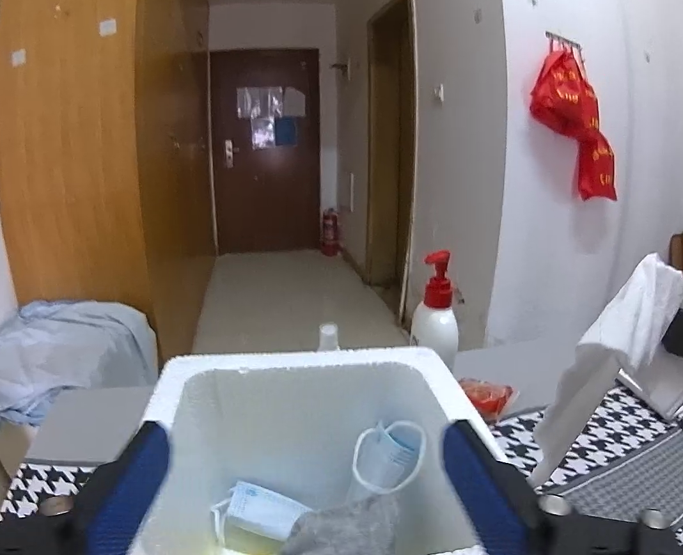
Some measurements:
Prompt: Camera-to-point <83, 422> range? Answer in feet. Return JSON.
Response: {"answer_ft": 1.3}

Prompt: How far does the camera sit from point <127, 210>? Answer in feet. Return JSON.
Response: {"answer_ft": 3.9}

Prompt: How far back from the lens is point <398, 175>? Answer in feet. Return JSON.
Response: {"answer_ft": 9.1}

Prompt: How far is point <30, 500> from where the picture was taken? Answer in feet. Return JSON.
Response: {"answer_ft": 0.8}

Prompt: Point <298, 273> vs point <570, 197>: is the first one nearer the camera? Return JSON.
Response: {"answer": false}

